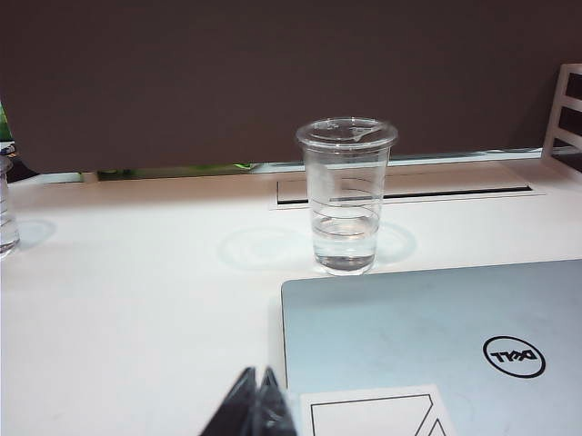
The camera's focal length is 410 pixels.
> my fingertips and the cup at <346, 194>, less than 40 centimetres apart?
yes
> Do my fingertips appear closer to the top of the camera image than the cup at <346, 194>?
no
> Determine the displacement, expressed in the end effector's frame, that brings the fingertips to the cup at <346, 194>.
right 5.0 centimetres, down 8.3 centimetres and forward 27.6 centimetres
